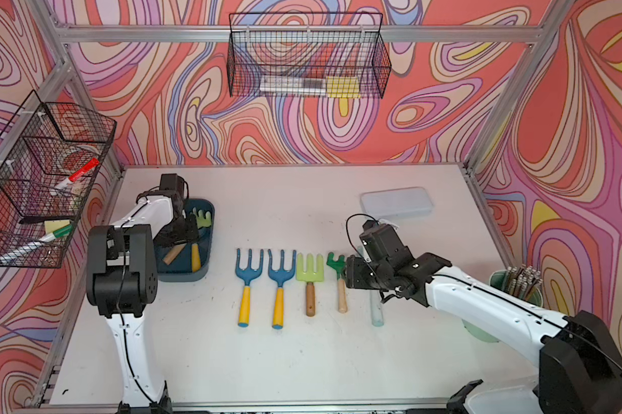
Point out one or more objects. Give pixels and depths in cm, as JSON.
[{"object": "blue fork yellow handle", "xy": [280, 275], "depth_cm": 97.4}, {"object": "translucent plastic lidded box", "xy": [392, 202], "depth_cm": 110.6}]
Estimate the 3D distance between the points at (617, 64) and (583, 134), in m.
0.147
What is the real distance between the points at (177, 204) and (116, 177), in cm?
56.3
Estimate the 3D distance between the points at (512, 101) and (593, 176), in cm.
35.1
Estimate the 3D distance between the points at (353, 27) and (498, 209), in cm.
70.0
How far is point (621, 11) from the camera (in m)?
0.723
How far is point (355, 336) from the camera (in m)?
0.882
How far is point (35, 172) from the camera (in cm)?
80.9
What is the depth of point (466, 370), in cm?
83.2
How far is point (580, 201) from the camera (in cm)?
81.5
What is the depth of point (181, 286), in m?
0.965
